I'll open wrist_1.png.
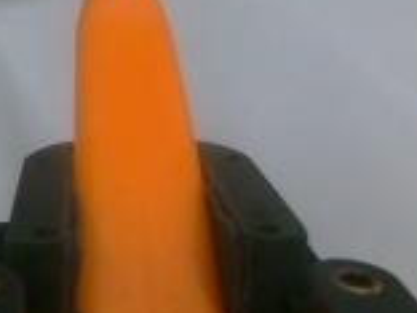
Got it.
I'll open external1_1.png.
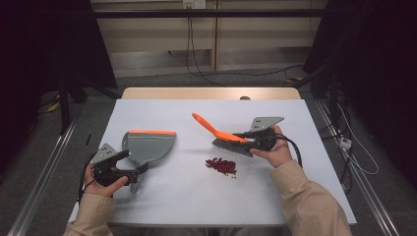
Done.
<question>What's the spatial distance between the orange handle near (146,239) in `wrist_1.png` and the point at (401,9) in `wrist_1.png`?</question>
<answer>27.2 centimeters</answer>
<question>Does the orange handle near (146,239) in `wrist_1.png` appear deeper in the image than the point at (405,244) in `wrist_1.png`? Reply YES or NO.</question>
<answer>NO</answer>
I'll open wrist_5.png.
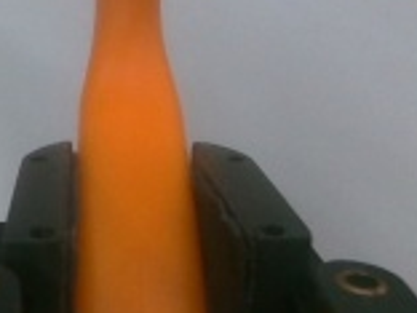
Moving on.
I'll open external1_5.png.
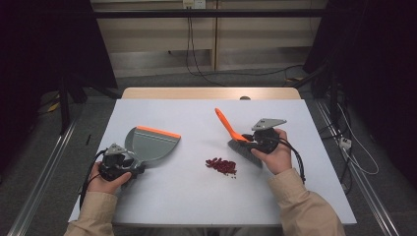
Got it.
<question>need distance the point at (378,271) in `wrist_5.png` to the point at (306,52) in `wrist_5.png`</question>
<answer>16.9 centimeters</answer>
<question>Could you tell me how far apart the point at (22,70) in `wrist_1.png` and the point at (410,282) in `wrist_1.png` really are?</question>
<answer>16.5 centimeters</answer>
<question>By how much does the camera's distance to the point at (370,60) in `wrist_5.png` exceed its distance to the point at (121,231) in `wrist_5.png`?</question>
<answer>15.4 centimeters</answer>
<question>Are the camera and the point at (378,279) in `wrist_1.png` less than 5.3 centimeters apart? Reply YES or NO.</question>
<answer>NO</answer>
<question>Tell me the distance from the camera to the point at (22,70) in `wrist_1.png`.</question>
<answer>23.8 centimeters</answer>
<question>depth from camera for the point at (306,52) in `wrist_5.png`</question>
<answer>23.6 centimeters</answer>
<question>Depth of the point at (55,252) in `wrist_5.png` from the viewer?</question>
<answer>7.3 centimeters</answer>
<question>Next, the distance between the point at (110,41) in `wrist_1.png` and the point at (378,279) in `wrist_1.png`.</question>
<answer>6.0 centimeters</answer>
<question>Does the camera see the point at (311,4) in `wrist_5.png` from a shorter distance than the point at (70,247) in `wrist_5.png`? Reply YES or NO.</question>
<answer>NO</answer>
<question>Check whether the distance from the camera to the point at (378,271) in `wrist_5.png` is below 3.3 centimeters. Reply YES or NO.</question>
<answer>NO</answer>
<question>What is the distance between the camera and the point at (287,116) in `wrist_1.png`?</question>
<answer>24.8 centimeters</answer>
